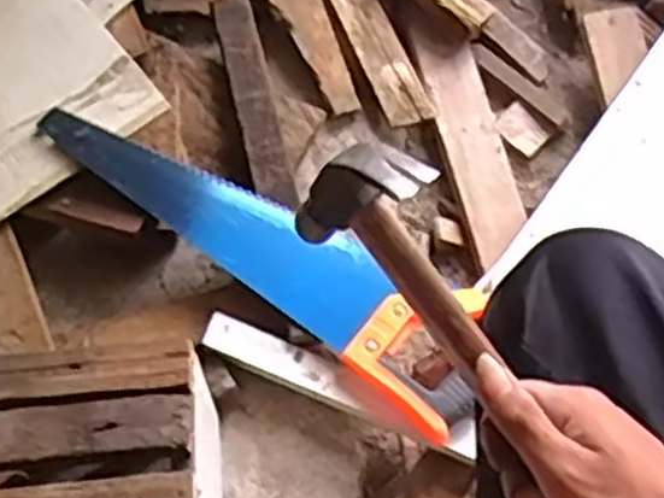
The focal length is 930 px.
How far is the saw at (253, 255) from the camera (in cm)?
74.4
